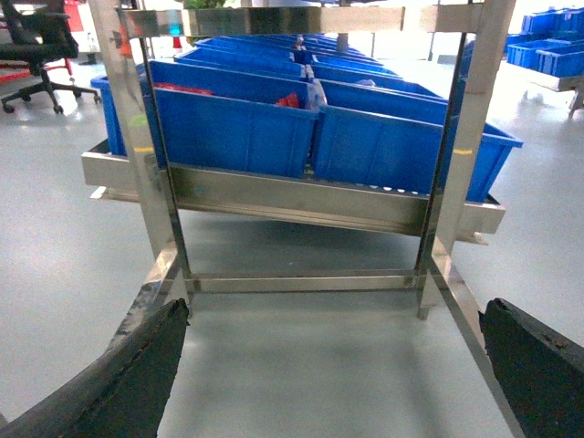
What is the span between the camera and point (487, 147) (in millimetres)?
847

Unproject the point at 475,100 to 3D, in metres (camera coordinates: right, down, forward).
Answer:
(0.309, -0.219, 0.628)

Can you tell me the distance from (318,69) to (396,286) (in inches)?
37.66

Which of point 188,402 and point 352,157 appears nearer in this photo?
point 188,402

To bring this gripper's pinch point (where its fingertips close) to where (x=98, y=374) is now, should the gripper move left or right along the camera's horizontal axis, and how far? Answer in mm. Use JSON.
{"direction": "left", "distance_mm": 49}

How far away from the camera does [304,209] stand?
867 millimetres

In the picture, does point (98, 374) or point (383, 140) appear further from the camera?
point (383, 140)

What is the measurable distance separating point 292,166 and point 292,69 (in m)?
0.779

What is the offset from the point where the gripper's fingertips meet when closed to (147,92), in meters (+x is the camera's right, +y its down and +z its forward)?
(-0.275, -0.260, 0.539)

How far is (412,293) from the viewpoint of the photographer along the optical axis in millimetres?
980

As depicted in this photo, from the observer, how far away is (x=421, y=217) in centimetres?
88.8

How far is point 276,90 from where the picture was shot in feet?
3.577

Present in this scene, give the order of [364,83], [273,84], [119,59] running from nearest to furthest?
[119,59] < [273,84] < [364,83]

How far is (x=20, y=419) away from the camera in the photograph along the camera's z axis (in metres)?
0.064

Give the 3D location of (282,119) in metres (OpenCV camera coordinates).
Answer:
(-0.034, -0.234, 0.799)

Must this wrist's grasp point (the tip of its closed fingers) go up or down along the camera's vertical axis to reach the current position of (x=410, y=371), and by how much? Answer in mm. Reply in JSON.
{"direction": "down", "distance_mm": 289}

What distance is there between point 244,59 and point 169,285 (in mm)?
1094

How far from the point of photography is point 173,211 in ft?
2.558

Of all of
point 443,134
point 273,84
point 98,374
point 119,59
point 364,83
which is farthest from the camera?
point 364,83

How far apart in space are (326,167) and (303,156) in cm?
6.3

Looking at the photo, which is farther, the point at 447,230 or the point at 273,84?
the point at 273,84

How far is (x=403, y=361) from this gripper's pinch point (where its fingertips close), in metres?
0.779

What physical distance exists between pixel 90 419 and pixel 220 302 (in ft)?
2.967

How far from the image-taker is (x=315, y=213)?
2.863 feet

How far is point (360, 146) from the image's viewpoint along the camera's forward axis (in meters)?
0.846

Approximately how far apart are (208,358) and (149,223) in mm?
318

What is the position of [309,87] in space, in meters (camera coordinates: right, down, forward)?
(0.033, -0.390, 1.014)
